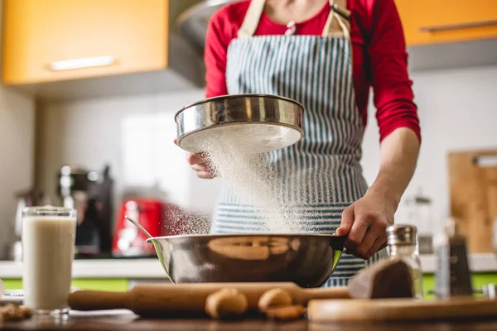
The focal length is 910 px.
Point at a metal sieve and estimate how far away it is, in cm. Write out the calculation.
Pixel: (241, 122)
Edges: (176, 124), (301, 121)
Size in pixels = sqrt((301 - 176)^2 + (124 - 121)^2) = 125 px
True size: about 19.8 cm
Distance = focal length * true size / size in pixels = 910 * 19.8 / 125 = 144.1 cm
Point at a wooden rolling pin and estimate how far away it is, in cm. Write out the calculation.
Pixel: (188, 297)
Edges: (69, 302), (347, 290)
Size in pixels = sqrt((347 - 69)^2 + (302 - 290)^2) = 278 px
True size: about 36.7 cm
Distance = focal length * true size / size in pixels = 910 * 36.7 / 278 = 120.1 cm
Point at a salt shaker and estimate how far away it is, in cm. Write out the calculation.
Pixel: (406, 252)
Edges: (396, 224), (422, 296)
Size in pixels = sqrt((422 - 396)^2 + (296 - 224)^2) = 77 px
True size: about 10.4 cm
Distance = focal length * true size / size in pixels = 910 * 10.4 / 77 = 122.9 cm
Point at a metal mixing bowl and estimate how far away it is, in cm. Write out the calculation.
Pixel: (249, 257)
Edges: (158, 256), (339, 257)
Size in pixels = sqrt((339 - 158)^2 + (257 - 256)^2) = 181 px
True size: about 25.8 cm
Distance = focal length * true size / size in pixels = 910 * 25.8 / 181 = 129.7 cm
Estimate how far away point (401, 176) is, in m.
1.66
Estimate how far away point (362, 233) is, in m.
1.41
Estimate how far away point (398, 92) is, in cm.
180.6
